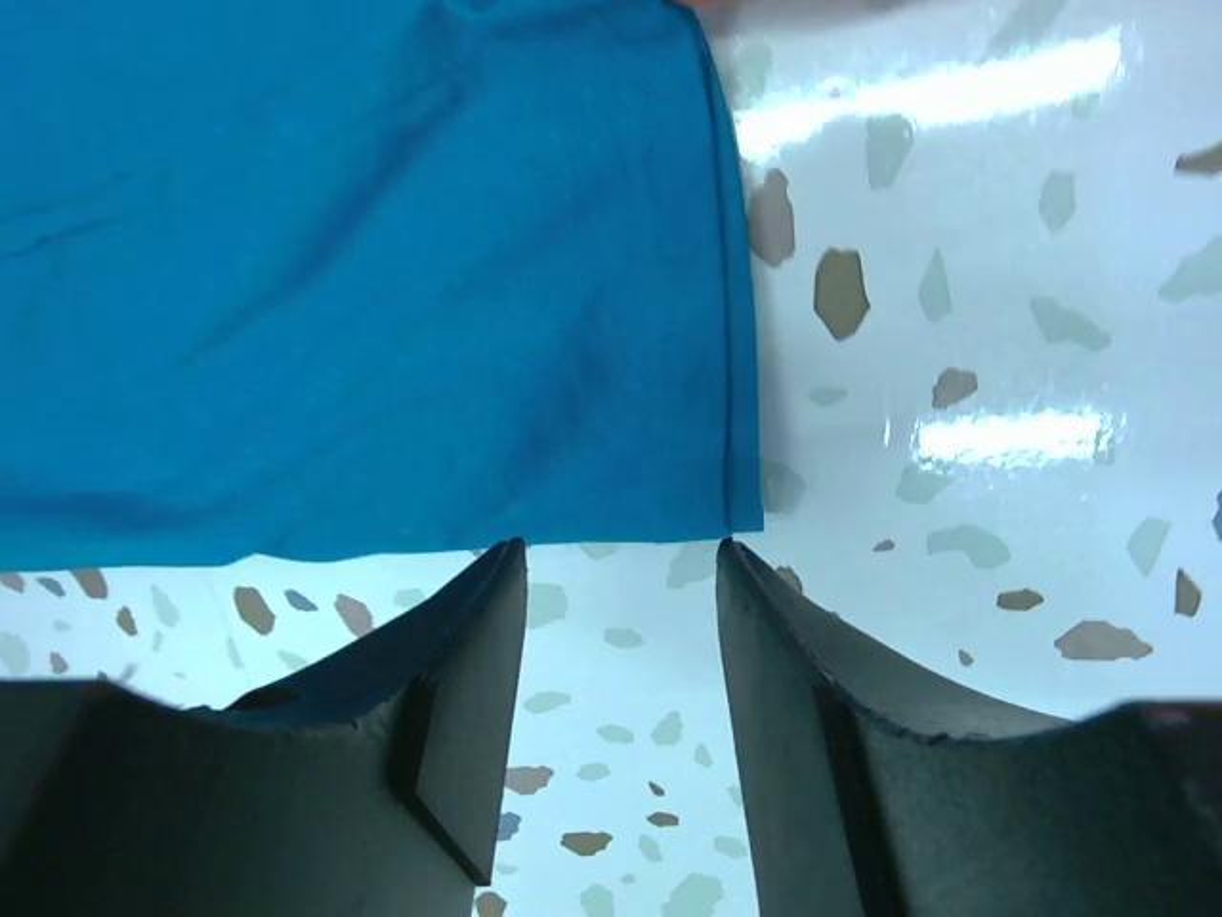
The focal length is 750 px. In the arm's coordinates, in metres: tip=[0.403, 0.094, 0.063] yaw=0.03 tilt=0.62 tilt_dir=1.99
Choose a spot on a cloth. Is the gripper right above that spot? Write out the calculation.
Cloth: pixel (375, 276)
Where the gripper would land: (669, 486)
Error right in the picture: about -0.081 m
Error up in the picture: about 0.051 m
Picture right, in the arm's axes = (cos(yaw), sin(yaw)) = (cos(0.03), sin(0.03)) = (1.000, 0.030)
Picture up, in the arm's axes = (-sin(yaw), cos(yaw)) = (-0.030, 1.000)
Move = error right * picture right + error up * picture up = -0.081 * (1.000, 0.030) + 0.051 * (-0.030, 1.000) = (-0.083, 0.049) m
Goal = tip + move = (0.403, 0.094) + (-0.083, 0.049) = (0.320, 0.143) m
Length of the move = sqrt((-0.083)^2 + 0.049^2) = 0.096 m
Lined up (within 0.02 m)? 0.096 >= 0.02, so no
